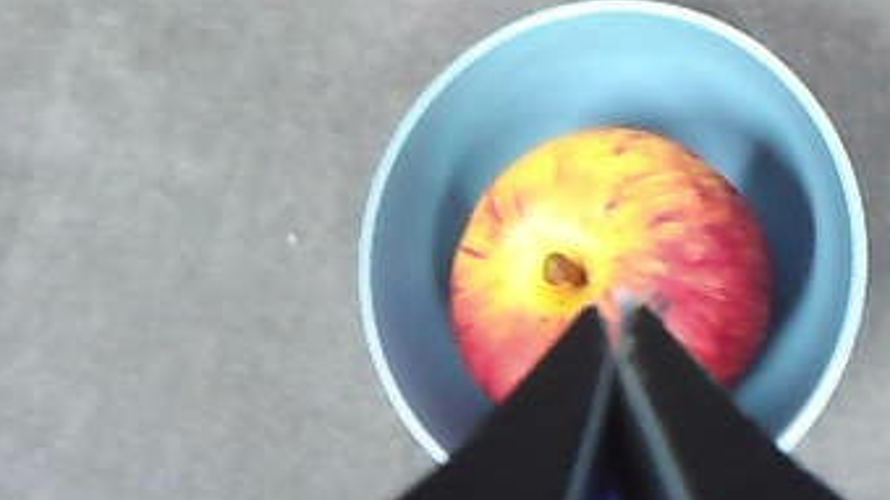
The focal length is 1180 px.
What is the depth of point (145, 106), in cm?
37.6
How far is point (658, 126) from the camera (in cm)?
32.5
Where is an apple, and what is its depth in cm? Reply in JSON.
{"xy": [605, 255], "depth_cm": 26.0}
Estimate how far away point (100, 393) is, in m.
0.360
